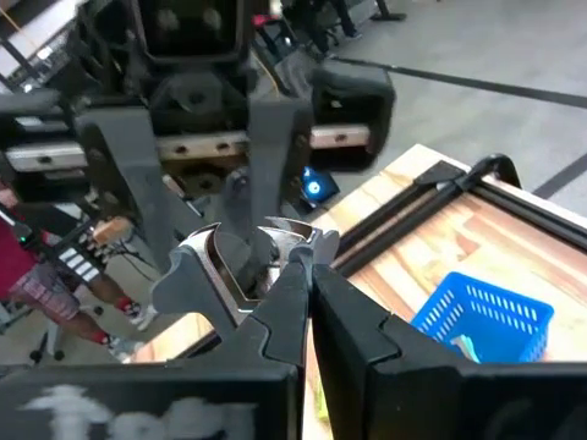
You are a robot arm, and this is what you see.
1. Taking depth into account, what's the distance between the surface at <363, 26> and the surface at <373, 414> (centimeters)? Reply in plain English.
From the surface at <363, 26> to the surface at <373, 414> it is 502.7 cm.
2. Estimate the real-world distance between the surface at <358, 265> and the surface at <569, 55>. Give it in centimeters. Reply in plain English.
Taking depth into account, the surface at <358, 265> and the surface at <569, 55> are 234.4 cm apart.
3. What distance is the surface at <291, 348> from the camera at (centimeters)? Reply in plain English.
From the viewpoint of this photo, the surface at <291, 348> is 6.3 cm away.
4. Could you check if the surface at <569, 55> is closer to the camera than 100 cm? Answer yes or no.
No
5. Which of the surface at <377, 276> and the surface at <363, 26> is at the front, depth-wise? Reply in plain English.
Of the surface at <377, 276> and the surface at <363, 26>, the shallower in depth is the surface at <377, 276>.
